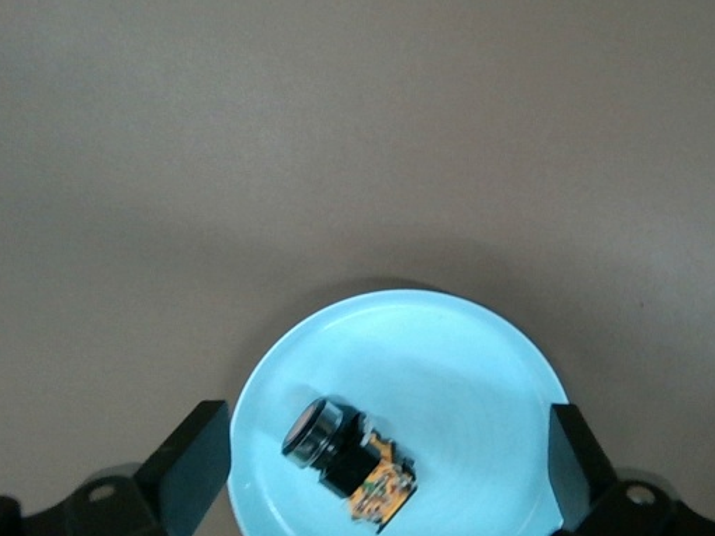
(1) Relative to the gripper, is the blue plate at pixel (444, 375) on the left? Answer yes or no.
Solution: no
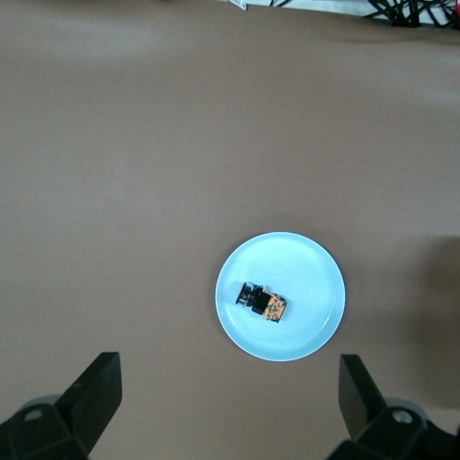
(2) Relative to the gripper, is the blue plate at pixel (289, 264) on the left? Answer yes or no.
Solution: no
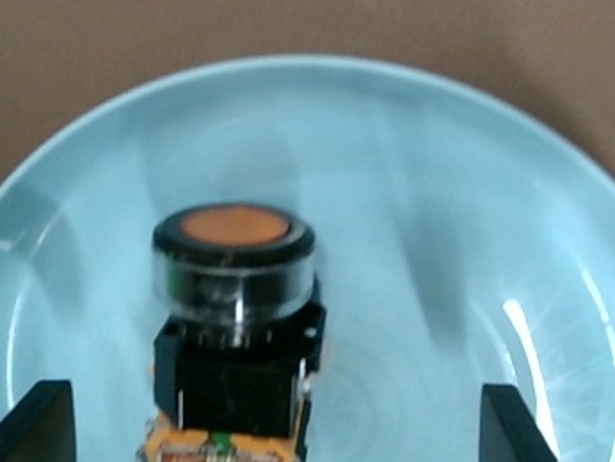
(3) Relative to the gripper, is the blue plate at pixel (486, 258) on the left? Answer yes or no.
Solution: no
